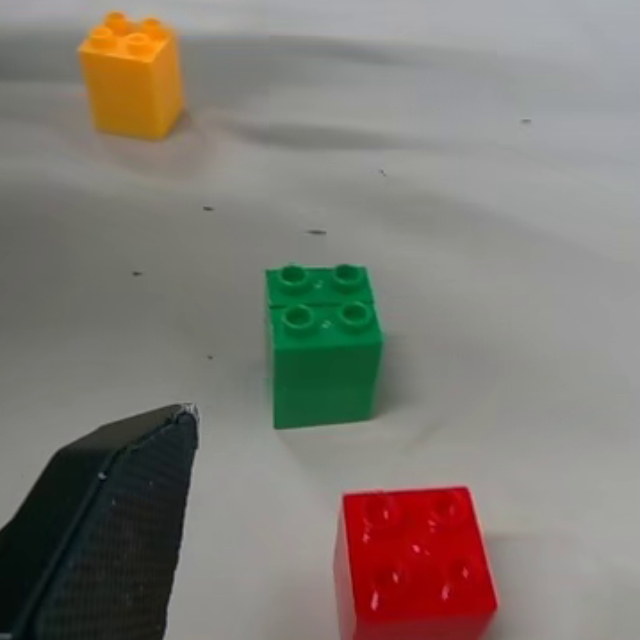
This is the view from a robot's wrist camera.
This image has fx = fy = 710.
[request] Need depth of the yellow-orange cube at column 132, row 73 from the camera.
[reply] 26.8 centimetres
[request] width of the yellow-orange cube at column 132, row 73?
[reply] 3.9 centimetres
